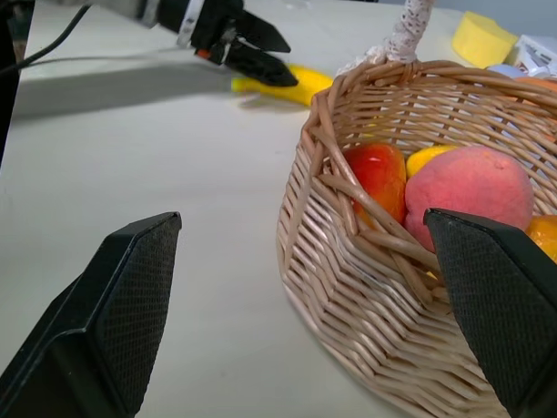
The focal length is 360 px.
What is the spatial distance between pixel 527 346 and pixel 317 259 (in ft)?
0.388

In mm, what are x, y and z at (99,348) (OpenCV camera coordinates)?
(-29, 23, 57)

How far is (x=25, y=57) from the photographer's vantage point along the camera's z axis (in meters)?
0.351

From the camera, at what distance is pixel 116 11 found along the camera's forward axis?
30.1 cm

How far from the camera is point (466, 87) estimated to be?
0.251 metres

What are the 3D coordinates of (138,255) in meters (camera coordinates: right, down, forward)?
(-0.028, 0.009, 0.072)

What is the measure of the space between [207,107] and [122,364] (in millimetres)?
315

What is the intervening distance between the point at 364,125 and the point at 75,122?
241mm

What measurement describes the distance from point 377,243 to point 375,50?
0.161 meters

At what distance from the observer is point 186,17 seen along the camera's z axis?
0.309m

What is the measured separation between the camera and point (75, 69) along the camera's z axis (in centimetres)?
35.5

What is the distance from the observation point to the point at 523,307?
6.6cm

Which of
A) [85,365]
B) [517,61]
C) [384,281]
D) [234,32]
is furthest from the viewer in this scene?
[517,61]

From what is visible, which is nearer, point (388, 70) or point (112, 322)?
point (112, 322)

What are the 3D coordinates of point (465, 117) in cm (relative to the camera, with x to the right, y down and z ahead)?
(13.9, -6.8, 26.8)

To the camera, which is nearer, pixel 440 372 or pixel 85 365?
pixel 85 365

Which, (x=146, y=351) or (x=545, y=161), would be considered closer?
(x=146, y=351)

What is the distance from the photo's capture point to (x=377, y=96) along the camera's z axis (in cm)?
24.6

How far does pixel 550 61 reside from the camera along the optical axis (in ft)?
1.799

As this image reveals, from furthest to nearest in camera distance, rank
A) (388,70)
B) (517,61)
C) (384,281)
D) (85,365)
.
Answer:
(517,61) > (388,70) > (384,281) > (85,365)

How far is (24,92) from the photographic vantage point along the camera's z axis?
1.040 ft

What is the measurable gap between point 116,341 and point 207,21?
31.8 centimetres

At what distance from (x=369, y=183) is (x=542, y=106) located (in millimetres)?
131
